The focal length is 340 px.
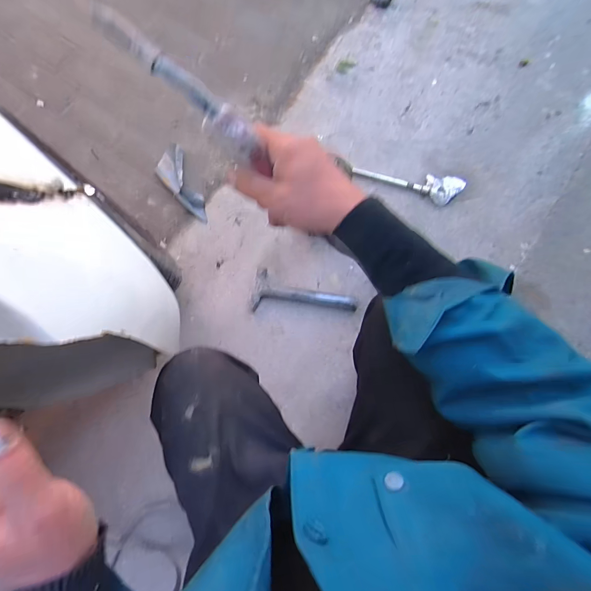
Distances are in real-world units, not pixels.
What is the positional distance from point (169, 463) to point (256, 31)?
51.26 inches

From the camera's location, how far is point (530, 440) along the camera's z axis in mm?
260

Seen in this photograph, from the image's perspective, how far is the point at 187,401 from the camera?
20.03 inches

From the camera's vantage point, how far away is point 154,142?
103.5cm

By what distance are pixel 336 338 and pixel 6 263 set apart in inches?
28.08

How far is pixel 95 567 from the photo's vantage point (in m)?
0.282

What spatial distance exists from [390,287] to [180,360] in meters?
0.361

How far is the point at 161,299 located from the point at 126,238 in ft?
0.388

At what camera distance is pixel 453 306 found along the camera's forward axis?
0.979 feet

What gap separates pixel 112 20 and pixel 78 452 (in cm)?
95.7

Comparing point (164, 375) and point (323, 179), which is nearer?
point (323, 179)

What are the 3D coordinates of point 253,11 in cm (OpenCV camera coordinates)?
(-14.3, -95.5, 115.1)

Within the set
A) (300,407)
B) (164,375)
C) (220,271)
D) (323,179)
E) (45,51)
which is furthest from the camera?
(45,51)

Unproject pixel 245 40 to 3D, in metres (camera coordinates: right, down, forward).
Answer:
(-0.167, -0.848, 1.136)

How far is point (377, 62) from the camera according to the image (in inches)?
44.92

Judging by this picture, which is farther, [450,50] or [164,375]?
[450,50]

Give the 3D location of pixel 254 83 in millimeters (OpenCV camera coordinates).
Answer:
(-135, -699, 1126)

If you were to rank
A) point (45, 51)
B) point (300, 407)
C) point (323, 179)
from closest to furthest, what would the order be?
point (323, 179) → point (300, 407) → point (45, 51)

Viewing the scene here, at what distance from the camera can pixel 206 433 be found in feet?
1.611

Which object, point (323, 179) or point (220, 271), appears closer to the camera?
point (323, 179)

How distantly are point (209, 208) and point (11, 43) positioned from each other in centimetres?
82.6

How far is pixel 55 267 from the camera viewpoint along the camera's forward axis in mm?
318

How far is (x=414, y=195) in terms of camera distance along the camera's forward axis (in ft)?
3.228
